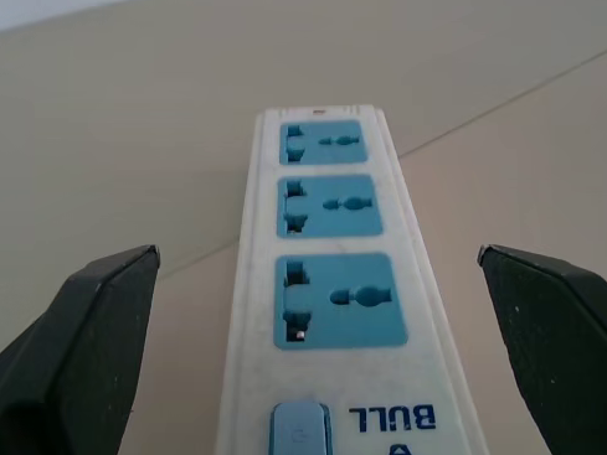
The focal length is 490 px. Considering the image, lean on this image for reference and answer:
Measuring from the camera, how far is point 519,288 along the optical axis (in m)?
0.09

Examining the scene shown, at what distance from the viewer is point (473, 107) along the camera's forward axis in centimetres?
29.1

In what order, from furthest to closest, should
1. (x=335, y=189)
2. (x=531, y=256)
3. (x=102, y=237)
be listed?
(x=102, y=237), (x=335, y=189), (x=531, y=256)

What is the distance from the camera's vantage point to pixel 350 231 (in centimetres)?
14.5

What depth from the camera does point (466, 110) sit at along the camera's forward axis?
289 mm

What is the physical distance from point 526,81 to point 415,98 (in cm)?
7.7

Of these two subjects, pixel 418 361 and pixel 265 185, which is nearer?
pixel 418 361

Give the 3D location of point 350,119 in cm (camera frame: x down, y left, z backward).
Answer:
(-4.3, -1.9, -19.8)

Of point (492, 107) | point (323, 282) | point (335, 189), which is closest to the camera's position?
point (323, 282)

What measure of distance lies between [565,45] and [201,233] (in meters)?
0.31

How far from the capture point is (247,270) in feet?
0.44

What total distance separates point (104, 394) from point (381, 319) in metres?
0.07

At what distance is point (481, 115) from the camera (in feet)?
0.94

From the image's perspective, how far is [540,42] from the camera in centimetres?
36.4

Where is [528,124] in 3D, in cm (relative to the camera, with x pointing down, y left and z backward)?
(-5.7, -12.3, -27.5)

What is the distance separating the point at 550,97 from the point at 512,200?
4.50 inches

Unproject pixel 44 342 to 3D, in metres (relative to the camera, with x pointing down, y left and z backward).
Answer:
(0.015, 0.034, -0.062)

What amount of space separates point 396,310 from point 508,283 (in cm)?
3.1

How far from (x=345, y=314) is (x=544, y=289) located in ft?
0.16

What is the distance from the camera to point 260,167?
17.4 cm

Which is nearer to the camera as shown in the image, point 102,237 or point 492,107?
point 102,237

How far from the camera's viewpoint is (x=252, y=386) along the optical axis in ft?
0.35

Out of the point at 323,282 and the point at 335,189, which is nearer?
the point at 323,282
